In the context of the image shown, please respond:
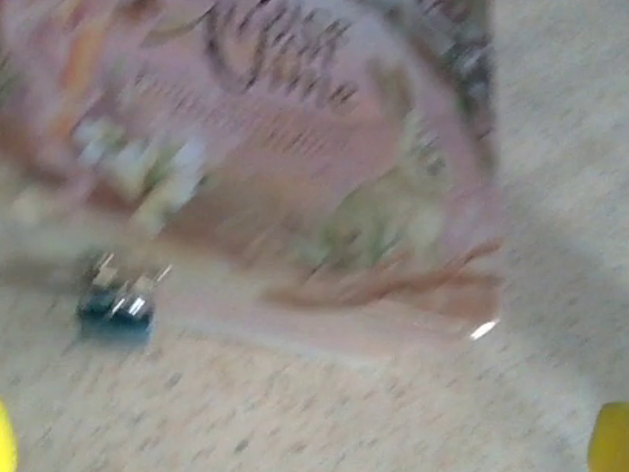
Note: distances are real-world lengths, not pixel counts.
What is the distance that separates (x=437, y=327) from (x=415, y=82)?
91mm

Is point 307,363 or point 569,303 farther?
point 569,303

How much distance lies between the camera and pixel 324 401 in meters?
0.258

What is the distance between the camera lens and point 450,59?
0.777ft

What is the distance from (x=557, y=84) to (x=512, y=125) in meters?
0.065

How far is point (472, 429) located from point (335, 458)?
0.239ft

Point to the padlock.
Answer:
(119,303)

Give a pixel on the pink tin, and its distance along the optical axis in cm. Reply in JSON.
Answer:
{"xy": [261, 90], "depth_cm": 19.4}

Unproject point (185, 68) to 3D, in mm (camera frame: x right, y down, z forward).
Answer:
(-40, -52, 184)

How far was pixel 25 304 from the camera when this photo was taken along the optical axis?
22.0cm

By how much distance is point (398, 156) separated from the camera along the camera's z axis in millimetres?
209

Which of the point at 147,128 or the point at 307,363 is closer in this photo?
the point at 147,128

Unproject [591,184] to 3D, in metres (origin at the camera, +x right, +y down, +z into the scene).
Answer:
(0.174, -0.033, 0.383)

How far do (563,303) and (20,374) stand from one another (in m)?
0.273

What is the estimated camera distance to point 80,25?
0.568 ft

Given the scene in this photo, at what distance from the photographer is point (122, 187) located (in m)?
0.162

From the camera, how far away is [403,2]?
237mm

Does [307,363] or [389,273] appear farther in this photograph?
[307,363]

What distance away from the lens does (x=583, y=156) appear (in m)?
0.390
